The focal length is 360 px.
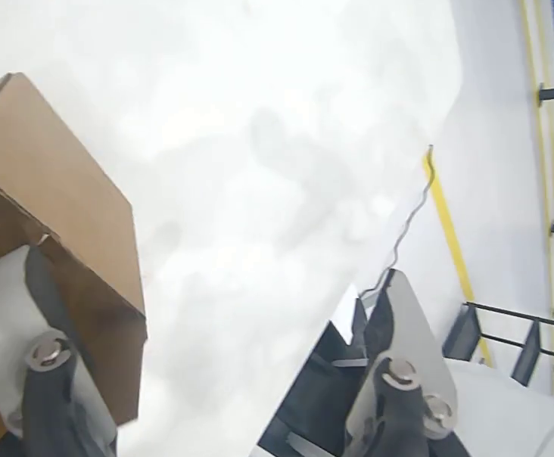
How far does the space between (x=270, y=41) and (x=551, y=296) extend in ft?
16.152

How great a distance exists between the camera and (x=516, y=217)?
9.591 ft

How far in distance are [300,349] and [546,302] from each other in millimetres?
4605

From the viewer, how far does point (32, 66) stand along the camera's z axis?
182mm

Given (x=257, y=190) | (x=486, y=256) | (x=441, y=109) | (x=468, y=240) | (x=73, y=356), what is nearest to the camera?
(x=73, y=356)

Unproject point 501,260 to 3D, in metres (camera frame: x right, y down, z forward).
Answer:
(1.639, 0.239, 2.824)

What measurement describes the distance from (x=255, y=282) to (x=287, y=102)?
158 millimetres

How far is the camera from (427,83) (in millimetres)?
516

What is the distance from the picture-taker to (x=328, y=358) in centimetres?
85.7

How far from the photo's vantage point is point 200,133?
0.865 ft

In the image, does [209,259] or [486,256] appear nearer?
[209,259]

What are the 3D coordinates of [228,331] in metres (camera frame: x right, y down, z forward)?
(-0.041, 0.087, 0.301)

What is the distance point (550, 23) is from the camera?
2588mm

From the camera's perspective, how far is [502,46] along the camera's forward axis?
93.91 inches

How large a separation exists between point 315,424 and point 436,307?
166.5cm

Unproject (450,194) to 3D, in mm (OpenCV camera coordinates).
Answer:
(934, -178, 2103)

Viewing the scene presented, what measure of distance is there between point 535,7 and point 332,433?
3.057 m

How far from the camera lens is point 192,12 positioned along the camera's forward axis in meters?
0.251

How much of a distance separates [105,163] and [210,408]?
0.715 feet

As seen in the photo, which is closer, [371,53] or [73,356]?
[73,356]

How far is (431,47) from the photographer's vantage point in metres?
0.509

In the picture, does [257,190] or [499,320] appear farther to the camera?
[499,320]

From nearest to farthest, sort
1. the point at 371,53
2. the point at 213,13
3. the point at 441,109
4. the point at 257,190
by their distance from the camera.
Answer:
the point at 213,13
the point at 257,190
the point at 371,53
the point at 441,109
